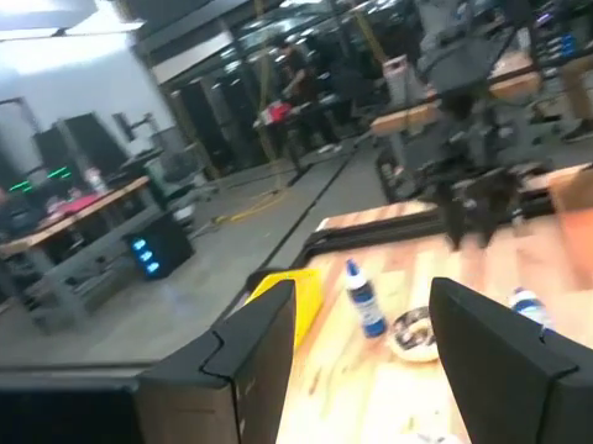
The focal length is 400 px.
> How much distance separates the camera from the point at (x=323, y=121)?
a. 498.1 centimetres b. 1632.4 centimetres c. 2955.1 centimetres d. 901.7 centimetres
a.
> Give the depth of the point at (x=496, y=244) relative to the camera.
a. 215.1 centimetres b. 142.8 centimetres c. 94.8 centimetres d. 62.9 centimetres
d.
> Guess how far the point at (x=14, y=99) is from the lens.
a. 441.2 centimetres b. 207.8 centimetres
a.
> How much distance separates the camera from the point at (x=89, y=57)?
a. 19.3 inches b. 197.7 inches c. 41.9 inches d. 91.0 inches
b.
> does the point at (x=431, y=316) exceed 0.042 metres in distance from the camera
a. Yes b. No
a.
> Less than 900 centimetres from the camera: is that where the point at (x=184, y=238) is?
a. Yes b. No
a.
